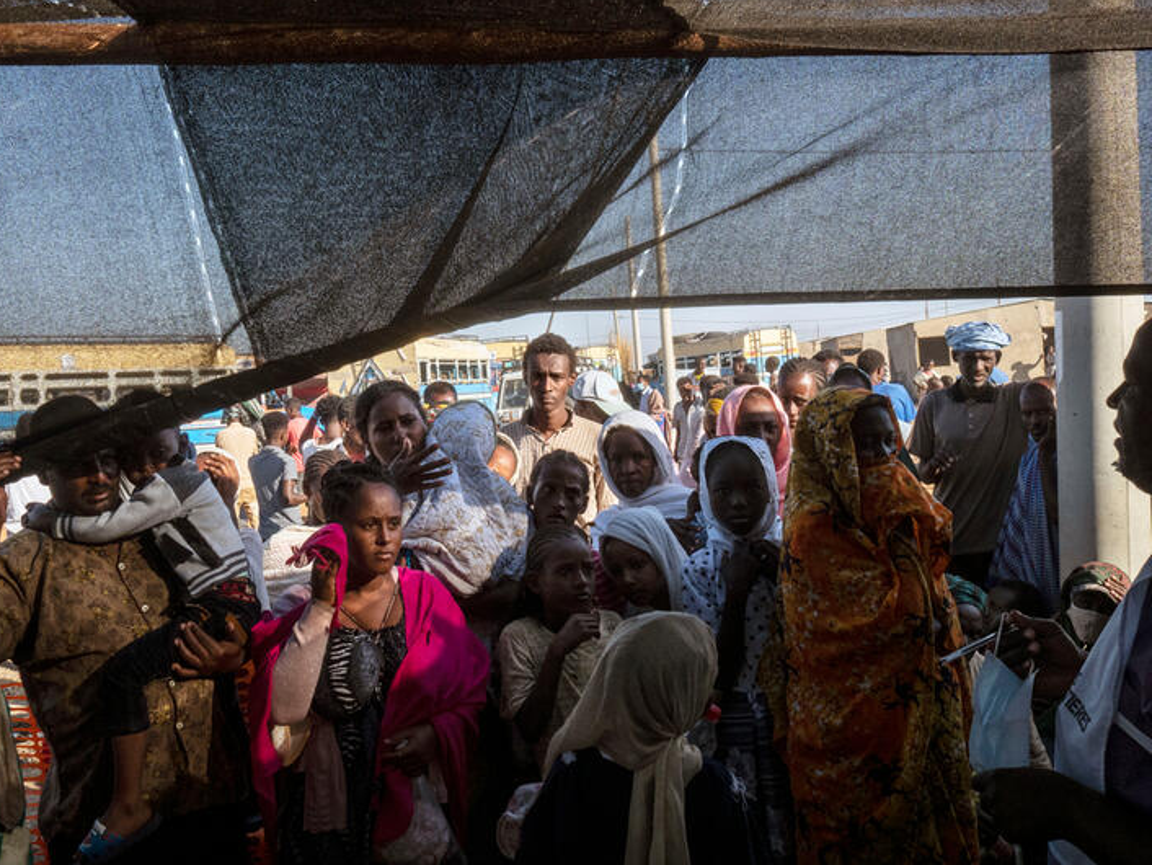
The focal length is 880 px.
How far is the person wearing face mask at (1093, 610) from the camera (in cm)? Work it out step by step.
Edges: (1116, 565), (1070, 636)
Physical size ≈ 32.1 cm
Size in pixels = √((1116 − 1070)² + (636 − 565)²) = 85 px
Depth = focal length × physical size ÷ size in pixels = 880 × 32.1 ÷ 85 = 332.3 cm
